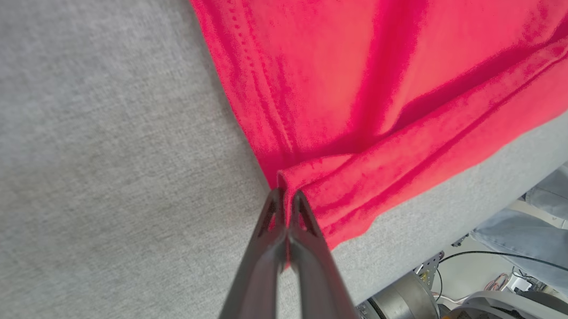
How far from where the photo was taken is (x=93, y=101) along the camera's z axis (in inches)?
3.69

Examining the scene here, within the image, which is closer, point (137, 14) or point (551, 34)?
point (137, 14)

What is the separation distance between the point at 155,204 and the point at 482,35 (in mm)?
189

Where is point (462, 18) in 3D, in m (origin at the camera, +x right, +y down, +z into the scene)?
(0.091, -0.072, 0.131)

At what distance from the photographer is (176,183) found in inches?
4.47

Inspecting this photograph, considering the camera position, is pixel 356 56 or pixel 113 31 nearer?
pixel 113 31

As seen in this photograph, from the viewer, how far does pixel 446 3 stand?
12.2 cm

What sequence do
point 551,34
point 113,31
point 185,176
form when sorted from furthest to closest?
point 551,34 → point 185,176 → point 113,31

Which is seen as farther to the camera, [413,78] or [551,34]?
[551,34]

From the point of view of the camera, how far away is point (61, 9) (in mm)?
84

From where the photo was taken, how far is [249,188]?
0.130 metres

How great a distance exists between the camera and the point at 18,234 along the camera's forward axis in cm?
9.4

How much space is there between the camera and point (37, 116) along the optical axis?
88 mm

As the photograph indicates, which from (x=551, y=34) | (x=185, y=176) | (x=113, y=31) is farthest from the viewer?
(x=551, y=34)

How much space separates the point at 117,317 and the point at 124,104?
0.338 ft

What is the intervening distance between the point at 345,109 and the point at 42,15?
0.380 ft

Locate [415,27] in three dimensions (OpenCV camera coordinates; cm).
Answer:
(6.0, -6.0, 12.0)

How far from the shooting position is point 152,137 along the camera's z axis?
0.104 metres

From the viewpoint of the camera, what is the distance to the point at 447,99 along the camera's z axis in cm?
14.7

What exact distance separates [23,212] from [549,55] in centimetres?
28.3

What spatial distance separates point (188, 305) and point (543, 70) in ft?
0.849

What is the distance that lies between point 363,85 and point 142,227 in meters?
0.120

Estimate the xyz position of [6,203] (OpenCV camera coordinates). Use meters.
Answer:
(-0.099, 0.015, 0.091)
